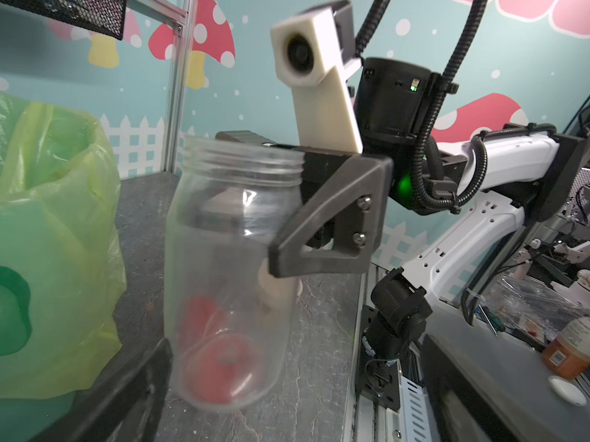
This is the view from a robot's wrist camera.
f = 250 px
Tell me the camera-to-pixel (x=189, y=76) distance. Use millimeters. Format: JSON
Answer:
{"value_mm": 762}
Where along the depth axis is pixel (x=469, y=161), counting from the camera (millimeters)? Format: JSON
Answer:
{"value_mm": 289}
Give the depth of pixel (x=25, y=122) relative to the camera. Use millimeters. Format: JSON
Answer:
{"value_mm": 221}
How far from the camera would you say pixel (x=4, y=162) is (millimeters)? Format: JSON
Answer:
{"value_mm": 219}
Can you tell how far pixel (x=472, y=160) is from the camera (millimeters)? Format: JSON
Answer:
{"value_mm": 292}
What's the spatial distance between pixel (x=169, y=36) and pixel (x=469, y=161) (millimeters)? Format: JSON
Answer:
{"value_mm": 818}
